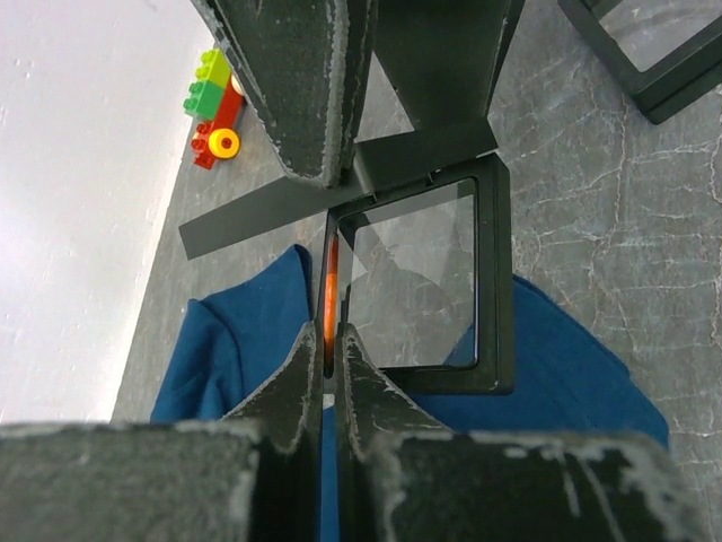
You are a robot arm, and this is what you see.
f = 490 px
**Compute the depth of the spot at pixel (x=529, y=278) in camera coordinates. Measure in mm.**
About 206mm.

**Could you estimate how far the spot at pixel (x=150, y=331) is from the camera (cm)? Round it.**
About 51cm.

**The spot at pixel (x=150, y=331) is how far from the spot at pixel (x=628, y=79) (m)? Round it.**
About 0.48m.

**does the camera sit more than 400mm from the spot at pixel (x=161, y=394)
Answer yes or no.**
No.

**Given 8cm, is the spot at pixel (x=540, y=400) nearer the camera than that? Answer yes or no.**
No.

